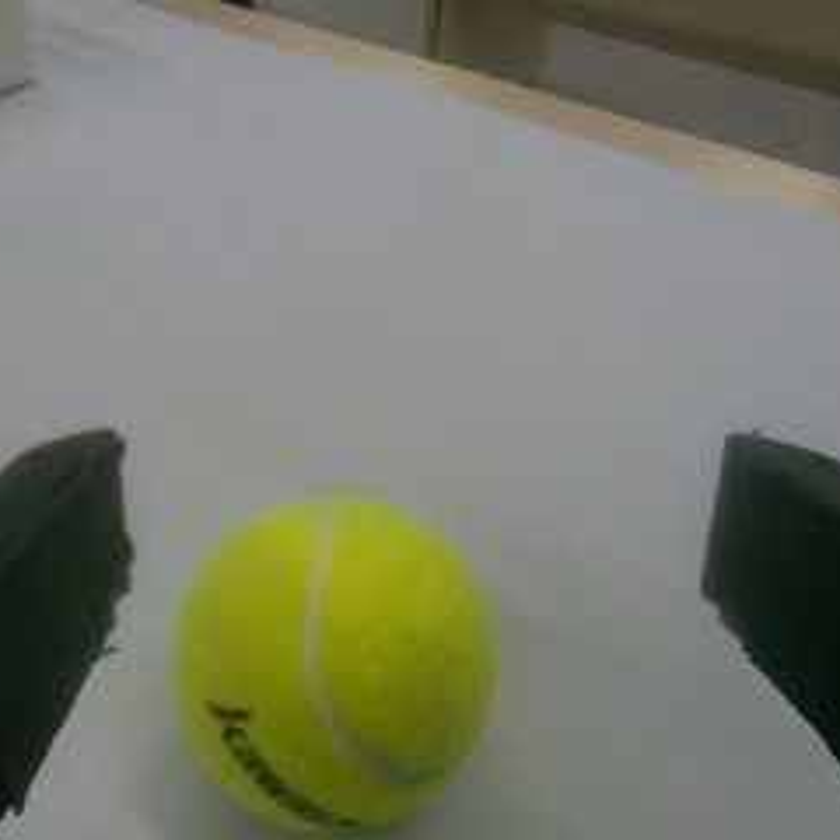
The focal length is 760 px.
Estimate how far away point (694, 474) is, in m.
0.253
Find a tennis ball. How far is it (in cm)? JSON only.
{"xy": [334, 635], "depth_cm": 13.6}
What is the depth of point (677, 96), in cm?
208.1
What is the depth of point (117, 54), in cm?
49.1
